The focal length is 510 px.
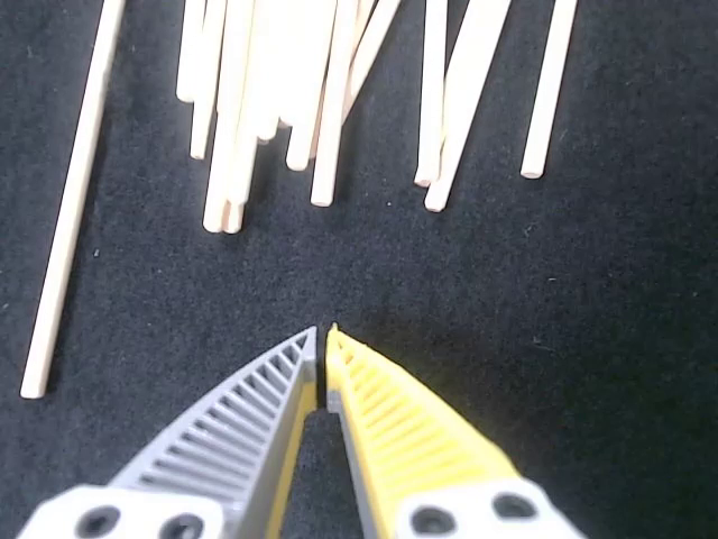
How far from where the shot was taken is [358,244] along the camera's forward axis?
0.148 metres

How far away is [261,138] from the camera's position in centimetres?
14.6

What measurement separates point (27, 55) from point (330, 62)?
0.326 ft

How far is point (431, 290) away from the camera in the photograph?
145 mm

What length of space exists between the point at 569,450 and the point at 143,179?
14.4 cm

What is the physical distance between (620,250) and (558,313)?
0.082 feet

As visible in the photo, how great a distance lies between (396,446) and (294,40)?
117 millimetres

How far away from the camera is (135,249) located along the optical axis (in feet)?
0.502

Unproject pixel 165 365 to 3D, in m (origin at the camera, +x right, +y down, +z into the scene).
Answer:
(-0.052, 0.029, 0.148)

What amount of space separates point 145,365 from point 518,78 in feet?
0.453

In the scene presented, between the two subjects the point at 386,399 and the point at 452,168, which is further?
the point at 452,168

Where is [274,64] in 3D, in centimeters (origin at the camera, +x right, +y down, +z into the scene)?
(-2.1, -5.8, 15.0)

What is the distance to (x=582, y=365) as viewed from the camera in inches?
5.47

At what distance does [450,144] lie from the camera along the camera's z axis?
149 millimetres

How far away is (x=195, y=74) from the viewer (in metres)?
0.155

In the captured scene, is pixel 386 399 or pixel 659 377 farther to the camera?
pixel 659 377

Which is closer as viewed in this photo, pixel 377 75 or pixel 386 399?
pixel 386 399

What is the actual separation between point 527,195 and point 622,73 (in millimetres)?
46

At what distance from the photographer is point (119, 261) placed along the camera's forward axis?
0.501 feet

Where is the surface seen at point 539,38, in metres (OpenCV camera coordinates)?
(0.057, -0.067, 0.153)

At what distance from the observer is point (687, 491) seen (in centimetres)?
13.2
